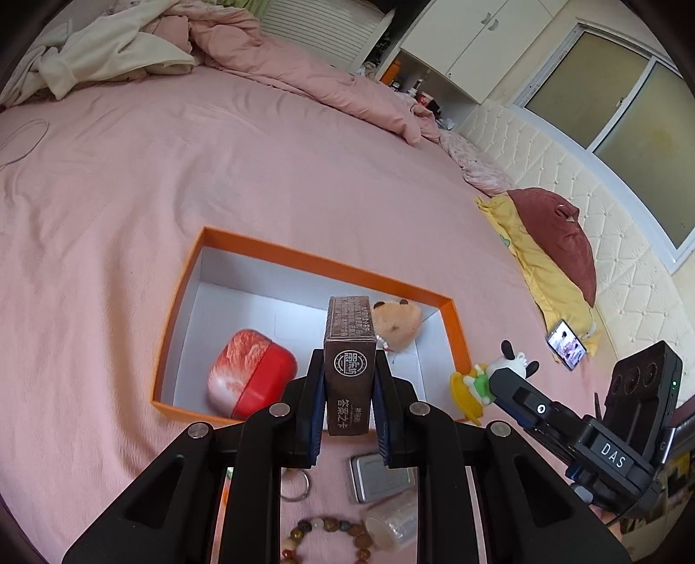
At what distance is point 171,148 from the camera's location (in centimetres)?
28.4

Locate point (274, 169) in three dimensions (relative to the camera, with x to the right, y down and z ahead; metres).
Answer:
(-0.107, -0.184, 0.365)

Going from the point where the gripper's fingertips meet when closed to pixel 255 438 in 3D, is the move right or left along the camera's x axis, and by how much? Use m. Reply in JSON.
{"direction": "left", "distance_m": 0.024}

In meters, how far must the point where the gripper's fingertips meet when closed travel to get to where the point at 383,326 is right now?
0.11

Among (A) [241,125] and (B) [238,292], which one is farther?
(A) [241,125]

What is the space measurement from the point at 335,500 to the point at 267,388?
0.362 feet

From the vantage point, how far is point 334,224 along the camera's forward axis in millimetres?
350

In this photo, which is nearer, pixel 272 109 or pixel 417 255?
pixel 417 255

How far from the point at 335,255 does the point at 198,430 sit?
0.880 ft

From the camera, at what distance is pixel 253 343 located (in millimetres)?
152

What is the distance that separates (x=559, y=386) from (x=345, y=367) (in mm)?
606

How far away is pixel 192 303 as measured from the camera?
18.9 cm

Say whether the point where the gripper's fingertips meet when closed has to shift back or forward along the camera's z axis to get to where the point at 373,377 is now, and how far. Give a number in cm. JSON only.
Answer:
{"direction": "back", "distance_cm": 3.2}

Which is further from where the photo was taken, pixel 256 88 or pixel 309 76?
pixel 309 76

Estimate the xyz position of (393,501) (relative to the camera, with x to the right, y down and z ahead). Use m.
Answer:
(0.036, 0.159, 0.153)

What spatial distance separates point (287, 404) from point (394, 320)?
6.78 inches

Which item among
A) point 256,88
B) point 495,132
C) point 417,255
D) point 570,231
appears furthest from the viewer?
point 495,132

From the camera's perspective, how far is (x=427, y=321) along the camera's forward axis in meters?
0.28

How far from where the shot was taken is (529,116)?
0.96 m

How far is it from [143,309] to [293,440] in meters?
0.18

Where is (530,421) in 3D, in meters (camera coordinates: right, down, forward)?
(0.107, 0.075, 0.113)

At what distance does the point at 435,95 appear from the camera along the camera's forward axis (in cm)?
135.0

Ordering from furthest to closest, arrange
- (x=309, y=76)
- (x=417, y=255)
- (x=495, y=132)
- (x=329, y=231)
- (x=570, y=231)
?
1. (x=495, y=132)
2. (x=309, y=76)
3. (x=570, y=231)
4. (x=417, y=255)
5. (x=329, y=231)

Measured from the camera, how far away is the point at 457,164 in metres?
1.10

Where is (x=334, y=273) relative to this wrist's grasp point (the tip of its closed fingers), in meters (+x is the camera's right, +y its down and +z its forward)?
(-0.009, -0.049, 0.087)

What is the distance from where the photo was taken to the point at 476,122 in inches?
50.26

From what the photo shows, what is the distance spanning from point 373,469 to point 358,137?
0.73 metres
